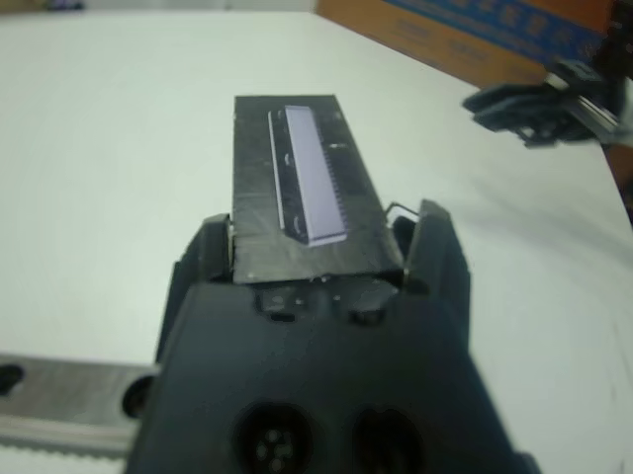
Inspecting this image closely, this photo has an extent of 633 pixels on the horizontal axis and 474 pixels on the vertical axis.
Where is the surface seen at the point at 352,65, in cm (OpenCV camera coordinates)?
(10.5, -33.9, 57.1)

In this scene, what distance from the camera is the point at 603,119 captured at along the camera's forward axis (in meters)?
0.207

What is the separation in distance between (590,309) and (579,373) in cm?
7.5

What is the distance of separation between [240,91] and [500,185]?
341 mm

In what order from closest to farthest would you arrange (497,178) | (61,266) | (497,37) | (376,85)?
(61,266), (497,178), (376,85), (497,37)

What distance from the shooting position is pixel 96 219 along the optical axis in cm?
19.5

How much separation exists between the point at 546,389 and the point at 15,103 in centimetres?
47.3

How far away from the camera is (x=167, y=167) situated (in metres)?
0.245

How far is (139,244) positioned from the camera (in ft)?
0.620

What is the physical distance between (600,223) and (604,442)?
28.6cm

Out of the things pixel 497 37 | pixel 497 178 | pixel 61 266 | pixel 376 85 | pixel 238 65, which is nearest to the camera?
pixel 61 266

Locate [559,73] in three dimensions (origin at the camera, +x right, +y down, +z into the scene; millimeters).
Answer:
(203, -129, 221)

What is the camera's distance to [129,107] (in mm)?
294

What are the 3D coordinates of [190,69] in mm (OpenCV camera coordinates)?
(-145, -226, 389)

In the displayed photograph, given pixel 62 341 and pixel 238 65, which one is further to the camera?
pixel 238 65

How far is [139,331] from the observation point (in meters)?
0.154

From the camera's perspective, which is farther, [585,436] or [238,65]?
[238,65]

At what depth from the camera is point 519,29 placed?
1.329 m

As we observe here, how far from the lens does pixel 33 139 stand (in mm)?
233

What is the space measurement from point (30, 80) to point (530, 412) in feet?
1.641

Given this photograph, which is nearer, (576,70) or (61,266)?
(61,266)

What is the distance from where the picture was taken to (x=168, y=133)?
27.7 cm

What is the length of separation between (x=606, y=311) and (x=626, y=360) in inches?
1.81
